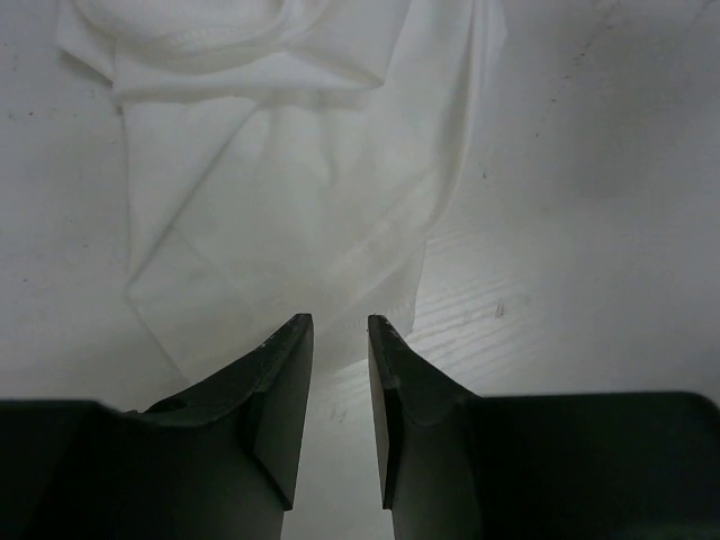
Prompt: Measure how much further back point column 685, row 297 is relative to point column 392, row 147.
Response: 4.1 centimeters

Prompt: Distance from camera to point column 360, row 478 minus distance to point column 78, row 147: what is it?
Response: 3.9 centimeters

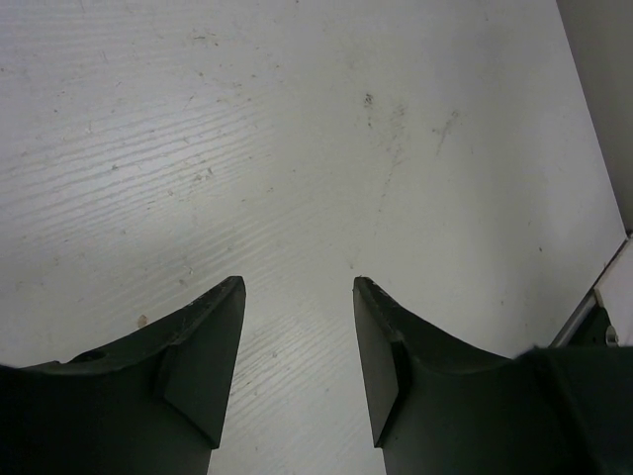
Prompt: Measure how much further back point column 462, row 67 is relative to point column 350, row 370.
Response: 10.2 centimeters

Prompt: Distance from camera to point column 578, row 64 minus distance to point column 99, row 61: what is it?
Response: 33.1 centimeters

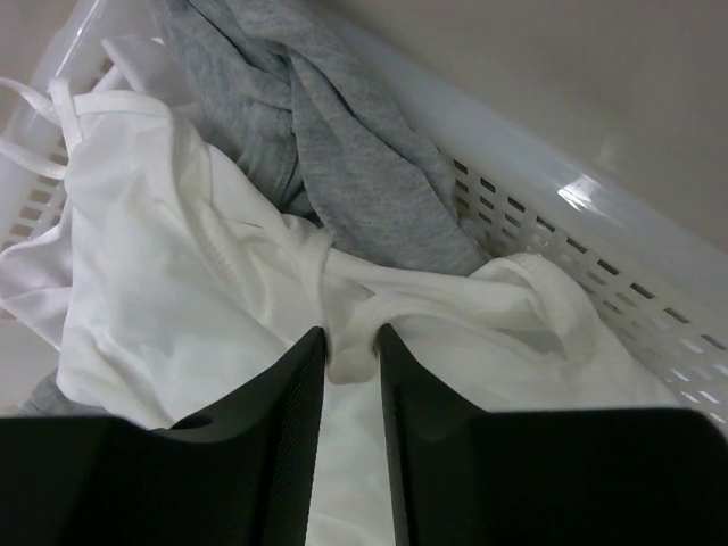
Prompt: Measure how much further back point column 352, row 396 is relative to point column 414, row 193.
Response: 5.4 centimeters

Prompt: Distance from camera to point column 25, row 269 minus distance to point column 208, row 29: what is it?
Response: 8.7 centimeters

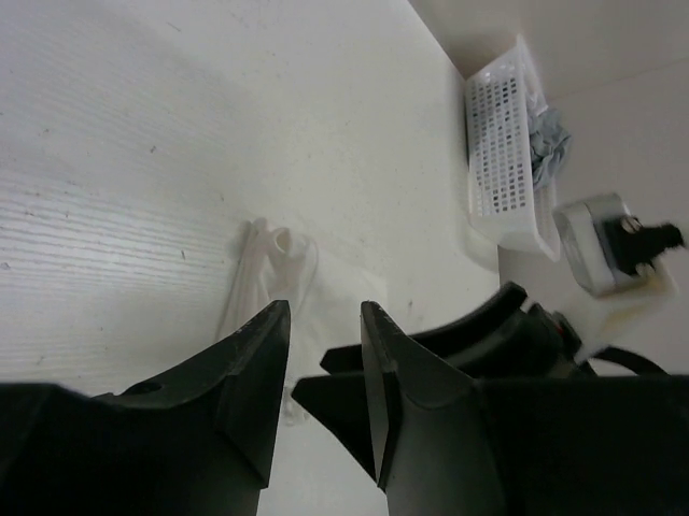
Prompt: Measure how much further back point column 621, row 163 is relative to point column 394, row 405.
Response: 69.3 centimeters

Prompt: Distance from camera to point column 368, row 110 minus distance to point column 269, row 88: what is it?
Response: 12.5 centimeters

